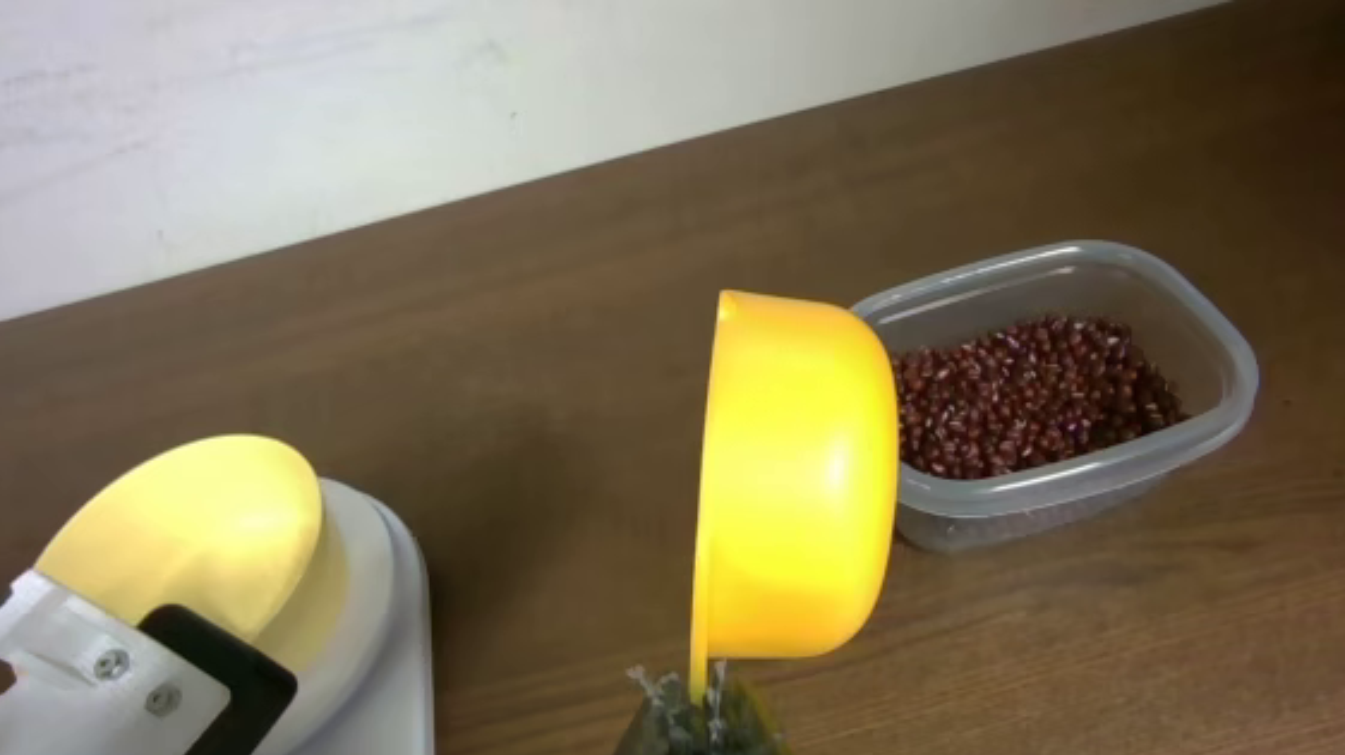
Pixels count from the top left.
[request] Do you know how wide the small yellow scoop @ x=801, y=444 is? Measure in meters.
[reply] 0.024 m
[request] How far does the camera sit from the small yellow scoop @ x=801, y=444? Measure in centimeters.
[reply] 9.3 cm
